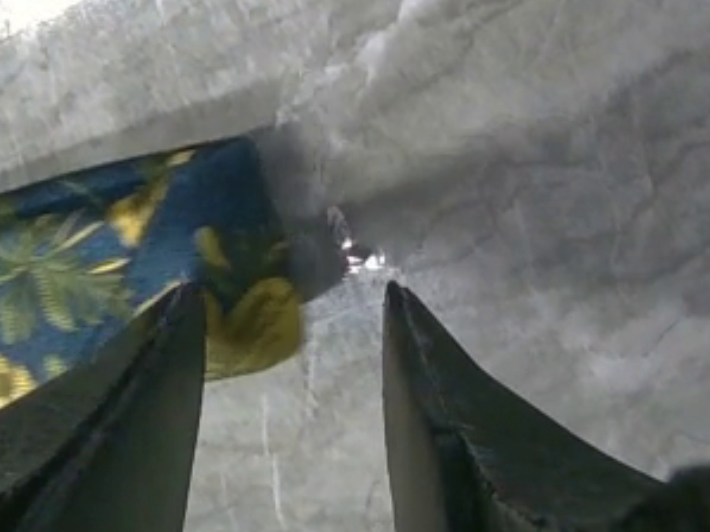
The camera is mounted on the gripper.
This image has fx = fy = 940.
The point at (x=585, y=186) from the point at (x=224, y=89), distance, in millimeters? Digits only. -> 63
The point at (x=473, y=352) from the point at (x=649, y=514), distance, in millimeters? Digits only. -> 130
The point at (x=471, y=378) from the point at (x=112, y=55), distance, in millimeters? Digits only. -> 94
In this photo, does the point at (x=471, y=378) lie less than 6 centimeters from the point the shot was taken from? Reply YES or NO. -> NO.
